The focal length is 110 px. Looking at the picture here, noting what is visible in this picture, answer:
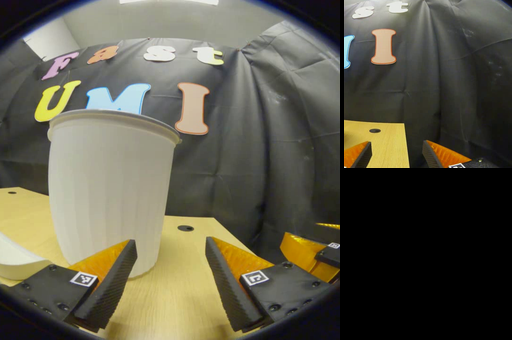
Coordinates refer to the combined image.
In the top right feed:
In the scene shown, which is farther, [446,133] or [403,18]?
[403,18]

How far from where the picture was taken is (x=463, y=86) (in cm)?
42.7

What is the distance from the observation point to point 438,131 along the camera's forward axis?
527mm

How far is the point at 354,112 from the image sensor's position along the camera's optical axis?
49.3 centimetres

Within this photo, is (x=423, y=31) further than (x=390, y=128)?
Yes

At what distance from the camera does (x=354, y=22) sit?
55.7cm

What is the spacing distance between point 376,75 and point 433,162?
0.580 m

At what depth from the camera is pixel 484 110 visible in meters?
0.333

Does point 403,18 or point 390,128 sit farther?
point 403,18

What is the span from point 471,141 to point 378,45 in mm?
748

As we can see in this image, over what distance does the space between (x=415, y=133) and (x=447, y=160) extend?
0.518 metres

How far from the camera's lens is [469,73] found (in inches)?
16.03

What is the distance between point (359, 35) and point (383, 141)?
736mm

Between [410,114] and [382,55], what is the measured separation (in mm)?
425

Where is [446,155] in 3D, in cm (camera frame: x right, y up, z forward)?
(2.7, -8.6, 9.3)

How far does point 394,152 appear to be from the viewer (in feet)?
0.798

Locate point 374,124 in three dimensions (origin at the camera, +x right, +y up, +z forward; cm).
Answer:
(-28.2, -25.1, 48.3)

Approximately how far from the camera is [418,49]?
2.015ft

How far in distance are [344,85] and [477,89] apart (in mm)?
686

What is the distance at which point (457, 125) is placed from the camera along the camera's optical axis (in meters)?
0.427

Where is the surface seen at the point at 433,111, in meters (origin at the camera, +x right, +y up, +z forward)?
(0.031, -0.157, 0.540)
